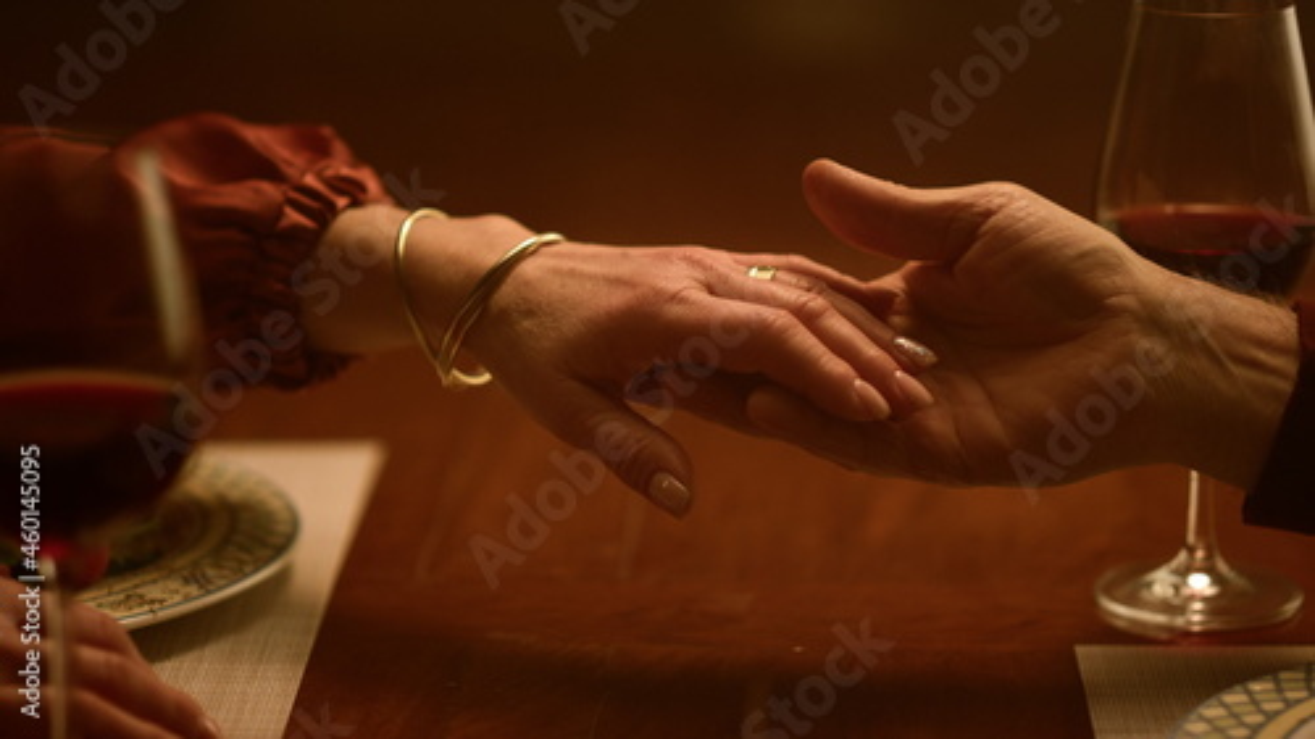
Question: In the actual world, the thin gold bracelet at x=411, y=306 is how far from the decorative plate at x=198, y=545?
Answer: 0.155m

Question: The thin gold bracelet at x=411, y=306 is how far from the camera?
Answer: 1.164m

Question: Looking at this photo, what's the depth of the decorative plate at x=198, y=545?
Answer: 1.073m

Question: At what distance from the camera does the spot at x=1132, y=122 appear?
Answer: 1.058m

